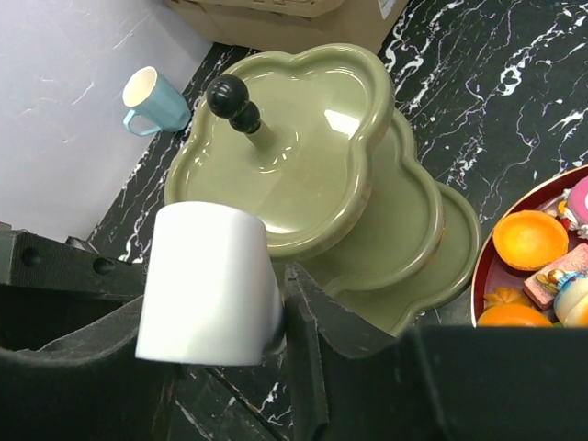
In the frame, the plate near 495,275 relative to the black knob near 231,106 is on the right.
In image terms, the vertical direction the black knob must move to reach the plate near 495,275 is down.
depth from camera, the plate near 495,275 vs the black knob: farther
